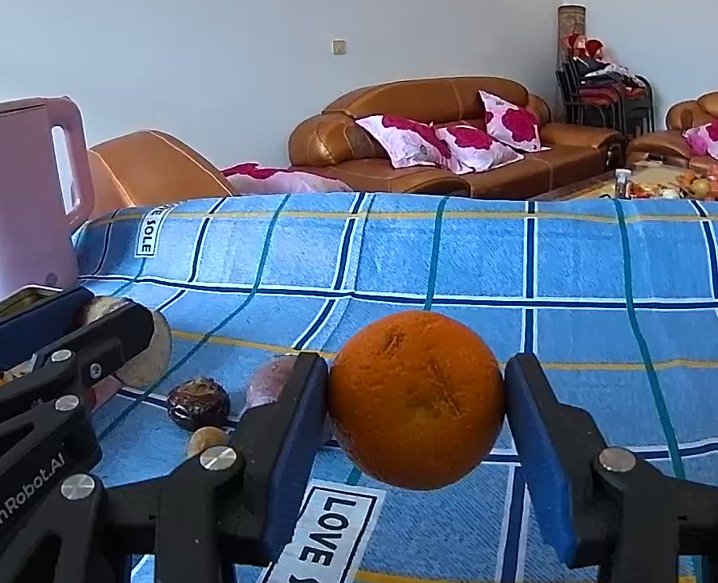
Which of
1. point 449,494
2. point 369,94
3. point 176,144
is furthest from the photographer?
point 369,94

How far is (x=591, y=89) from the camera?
3.230 metres

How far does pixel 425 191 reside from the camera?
2012mm

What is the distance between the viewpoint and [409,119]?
2.616 m

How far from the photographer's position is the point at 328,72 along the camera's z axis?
8.491 ft

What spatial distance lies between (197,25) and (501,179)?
1.716m

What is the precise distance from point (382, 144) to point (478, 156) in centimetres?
50.4

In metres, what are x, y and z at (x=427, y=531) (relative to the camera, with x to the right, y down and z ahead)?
(0.027, 0.104, 0.191)

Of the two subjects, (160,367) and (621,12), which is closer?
(160,367)

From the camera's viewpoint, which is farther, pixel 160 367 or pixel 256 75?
pixel 256 75

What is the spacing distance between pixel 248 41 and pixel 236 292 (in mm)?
2293

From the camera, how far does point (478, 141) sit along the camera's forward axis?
8.091 ft

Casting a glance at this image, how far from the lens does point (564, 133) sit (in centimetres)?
300.5

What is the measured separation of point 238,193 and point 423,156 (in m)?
1.253

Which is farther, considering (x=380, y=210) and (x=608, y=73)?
(x=608, y=73)

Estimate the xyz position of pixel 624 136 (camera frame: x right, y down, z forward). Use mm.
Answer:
(1910, -1099, 3020)

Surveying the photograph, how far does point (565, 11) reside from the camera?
359.0 cm

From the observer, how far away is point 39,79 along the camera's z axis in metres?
1.711

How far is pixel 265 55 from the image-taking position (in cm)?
234.7

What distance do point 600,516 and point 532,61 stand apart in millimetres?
4207

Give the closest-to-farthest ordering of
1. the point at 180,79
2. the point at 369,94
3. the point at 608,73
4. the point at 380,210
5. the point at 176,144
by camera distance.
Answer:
the point at 380,210 → the point at 176,144 → the point at 180,79 → the point at 369,94 → the point at 608,73

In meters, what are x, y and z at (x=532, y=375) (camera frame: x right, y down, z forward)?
(0.038, 0.020, 0.104)

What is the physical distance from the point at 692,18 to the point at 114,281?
13.958 ft
